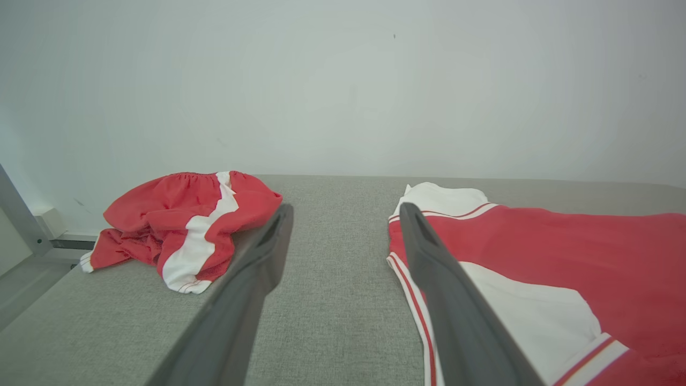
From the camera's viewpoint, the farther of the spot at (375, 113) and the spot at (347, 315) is the spot at (375, 113).
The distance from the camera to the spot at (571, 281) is 25 centimetres.
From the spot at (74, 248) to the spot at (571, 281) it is 109 centimetres.
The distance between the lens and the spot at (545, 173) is 65 centimetres.
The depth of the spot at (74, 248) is 71 centimetres.
